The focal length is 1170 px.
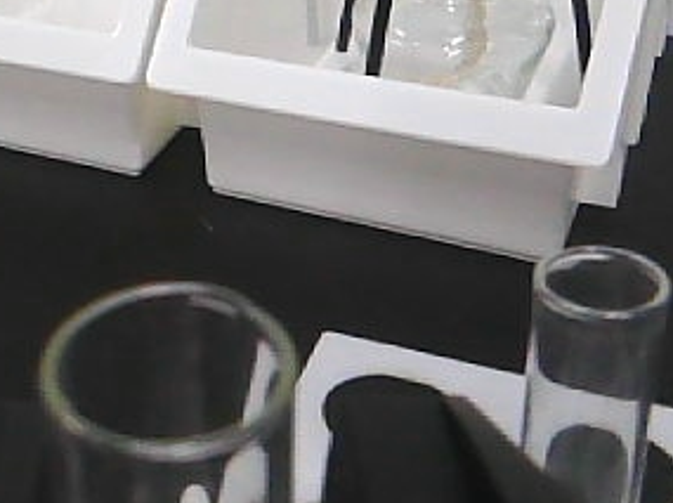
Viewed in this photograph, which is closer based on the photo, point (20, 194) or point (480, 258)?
point (480, 258)

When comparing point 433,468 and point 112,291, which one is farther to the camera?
point 112,291

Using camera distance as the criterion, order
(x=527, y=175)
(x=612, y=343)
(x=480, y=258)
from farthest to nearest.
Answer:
(x=480, y=258) > (x=527, y=175) > (x=612, y=343)

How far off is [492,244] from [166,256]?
112 millimetres

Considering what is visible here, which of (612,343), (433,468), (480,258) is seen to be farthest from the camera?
(480,258)

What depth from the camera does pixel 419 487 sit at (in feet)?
0.315

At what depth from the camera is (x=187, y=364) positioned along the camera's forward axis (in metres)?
0.111

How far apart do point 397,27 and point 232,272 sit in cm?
11.5

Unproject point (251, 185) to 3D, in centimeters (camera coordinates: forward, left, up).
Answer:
(43.5, 3.1, 2.5)

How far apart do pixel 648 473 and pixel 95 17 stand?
411mm

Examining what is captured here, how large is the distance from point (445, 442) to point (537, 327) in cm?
5.4

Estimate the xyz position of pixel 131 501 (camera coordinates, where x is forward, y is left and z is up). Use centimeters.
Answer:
(8.9, 1.5, -1.9)

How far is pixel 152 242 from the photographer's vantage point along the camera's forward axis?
41.6 centimetres

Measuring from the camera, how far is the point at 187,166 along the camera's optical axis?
46.1 centimetres

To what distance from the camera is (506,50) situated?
465 millimetres

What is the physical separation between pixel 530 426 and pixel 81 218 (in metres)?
0.294

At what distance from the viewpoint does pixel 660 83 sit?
533mm

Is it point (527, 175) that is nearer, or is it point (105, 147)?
point (527, 175)

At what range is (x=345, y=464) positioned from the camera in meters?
0.101

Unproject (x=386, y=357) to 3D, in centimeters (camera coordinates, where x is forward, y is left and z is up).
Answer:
(23.2, -0.9, -2.0)

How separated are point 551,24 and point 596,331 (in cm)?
34.9

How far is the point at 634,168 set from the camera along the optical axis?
470 millimetres

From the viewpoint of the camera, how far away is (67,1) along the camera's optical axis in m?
0.570
